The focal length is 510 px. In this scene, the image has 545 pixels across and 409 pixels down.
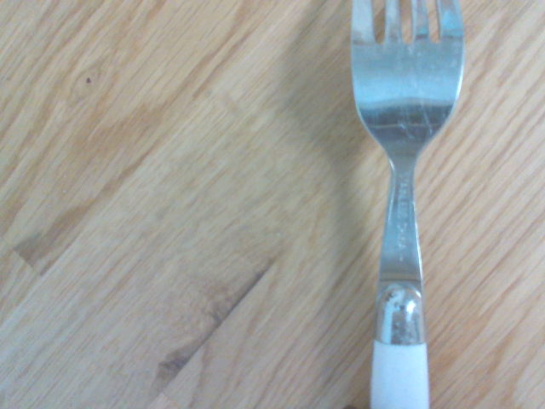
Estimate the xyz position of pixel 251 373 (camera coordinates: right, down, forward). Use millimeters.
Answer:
(-6, 50, 150)

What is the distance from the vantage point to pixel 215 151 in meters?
0.154

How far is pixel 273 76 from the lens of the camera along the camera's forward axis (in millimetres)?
153

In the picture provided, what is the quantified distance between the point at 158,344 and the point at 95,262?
31 mm

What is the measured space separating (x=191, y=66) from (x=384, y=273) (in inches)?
3.25

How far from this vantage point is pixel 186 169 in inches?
6.08

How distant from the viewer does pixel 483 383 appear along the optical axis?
14.3 centimetres

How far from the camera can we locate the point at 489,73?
0.482ft

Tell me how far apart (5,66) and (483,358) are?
16.5 cm

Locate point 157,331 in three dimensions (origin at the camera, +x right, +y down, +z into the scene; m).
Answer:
(-0.034, 0.039, 0.153)

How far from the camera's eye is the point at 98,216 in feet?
0.513

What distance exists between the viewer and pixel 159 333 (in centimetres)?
15.3

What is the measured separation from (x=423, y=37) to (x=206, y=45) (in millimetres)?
62

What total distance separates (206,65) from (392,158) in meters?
0.062

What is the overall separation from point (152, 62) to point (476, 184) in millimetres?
101

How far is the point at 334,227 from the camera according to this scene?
0.491 ft

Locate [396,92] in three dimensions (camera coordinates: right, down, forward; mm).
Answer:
(32, -28, 135)

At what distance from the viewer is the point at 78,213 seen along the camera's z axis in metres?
0.157
